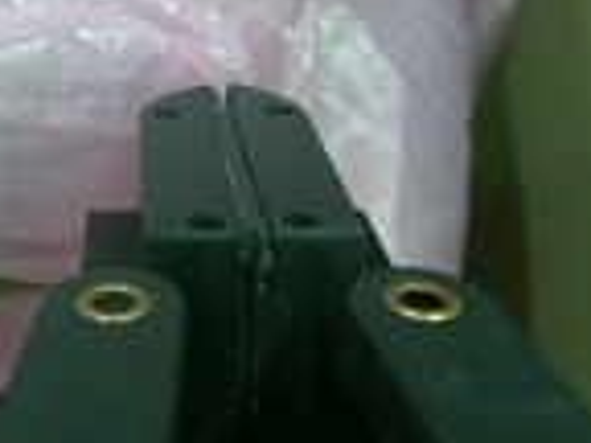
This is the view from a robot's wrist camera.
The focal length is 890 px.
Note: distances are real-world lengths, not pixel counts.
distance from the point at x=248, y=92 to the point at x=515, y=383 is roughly 0.06 m
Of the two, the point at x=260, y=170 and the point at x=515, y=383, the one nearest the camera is the point at x=515, y=383.
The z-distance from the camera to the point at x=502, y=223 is 0.25 m.
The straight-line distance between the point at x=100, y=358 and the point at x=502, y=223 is 0.19 m.
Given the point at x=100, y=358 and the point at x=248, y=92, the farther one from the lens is the point at x=248, y=92.
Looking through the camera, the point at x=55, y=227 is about 0.12 m away.
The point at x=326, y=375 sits 0.08 m from the camera.
